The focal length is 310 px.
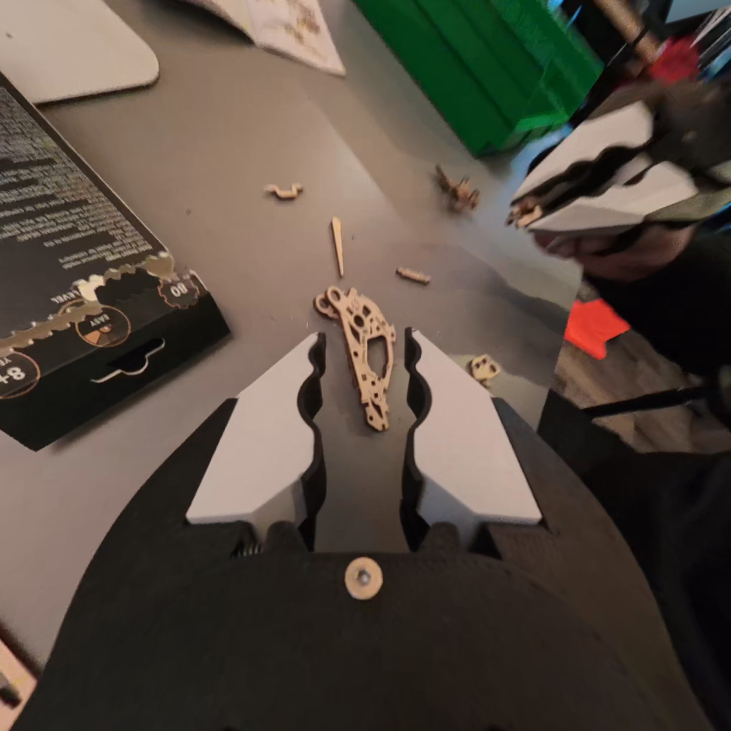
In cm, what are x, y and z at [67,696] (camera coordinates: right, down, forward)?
(-4.0, 4.4, 4.1)

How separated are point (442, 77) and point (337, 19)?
13.9 centimetres

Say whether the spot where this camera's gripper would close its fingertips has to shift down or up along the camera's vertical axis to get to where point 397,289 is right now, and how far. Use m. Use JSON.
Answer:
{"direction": "up", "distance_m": 0.047}

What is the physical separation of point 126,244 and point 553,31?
23.91 inches

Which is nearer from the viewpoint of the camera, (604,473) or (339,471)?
(339,471)

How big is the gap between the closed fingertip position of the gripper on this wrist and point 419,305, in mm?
117

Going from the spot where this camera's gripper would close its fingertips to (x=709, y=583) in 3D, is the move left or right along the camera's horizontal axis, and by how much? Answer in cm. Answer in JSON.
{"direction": "right", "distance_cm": 17.7}

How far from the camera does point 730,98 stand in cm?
18.9

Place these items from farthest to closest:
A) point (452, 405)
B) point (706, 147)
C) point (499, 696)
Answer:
1. point (706, 147)
2. point (452, 405)
3. point (499, 696)

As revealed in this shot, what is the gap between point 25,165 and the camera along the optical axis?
0.135m

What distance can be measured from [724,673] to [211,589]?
24.1 centimetres

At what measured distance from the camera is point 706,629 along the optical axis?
15.1 centimetres

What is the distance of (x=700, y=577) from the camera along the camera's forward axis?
0.532ft

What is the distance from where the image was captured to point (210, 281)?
0.184m

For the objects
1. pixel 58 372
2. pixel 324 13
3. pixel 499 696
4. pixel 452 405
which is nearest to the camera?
pixel 499 696

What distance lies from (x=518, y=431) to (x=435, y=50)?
471 millimetres

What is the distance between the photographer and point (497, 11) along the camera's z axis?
298 millimetres

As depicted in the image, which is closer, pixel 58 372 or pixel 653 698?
pixel 653 698

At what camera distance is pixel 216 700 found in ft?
0.125

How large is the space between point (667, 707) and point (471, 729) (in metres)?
0.027

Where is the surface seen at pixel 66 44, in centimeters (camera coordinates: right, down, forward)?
(-18.6, -20.0, 19.1)

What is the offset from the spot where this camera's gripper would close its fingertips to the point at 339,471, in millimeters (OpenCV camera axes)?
(-15, 78, 27)

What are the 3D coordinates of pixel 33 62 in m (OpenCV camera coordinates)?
(-0.192, -0.175, 0.177)

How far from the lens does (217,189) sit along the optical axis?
8.16 inches

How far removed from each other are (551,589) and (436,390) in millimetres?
54

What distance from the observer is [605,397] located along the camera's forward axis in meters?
1.607

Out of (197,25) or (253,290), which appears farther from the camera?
(197,25)
